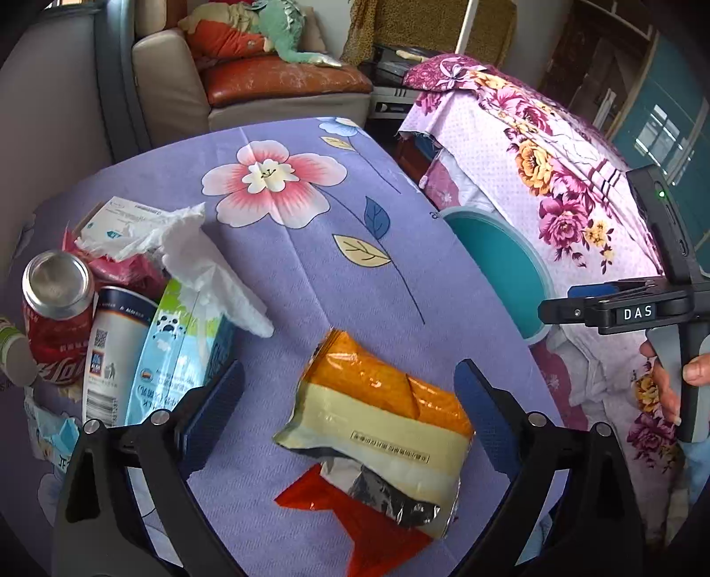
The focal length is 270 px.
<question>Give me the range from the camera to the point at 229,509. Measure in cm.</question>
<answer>About 12.1 centimetres from the camera.</answer>
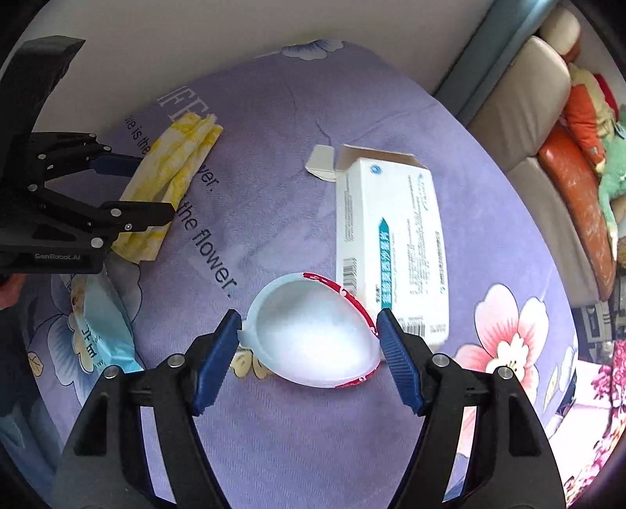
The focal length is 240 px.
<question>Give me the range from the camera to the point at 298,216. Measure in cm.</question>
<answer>About 16.8 centimetres from the camera.</answer>
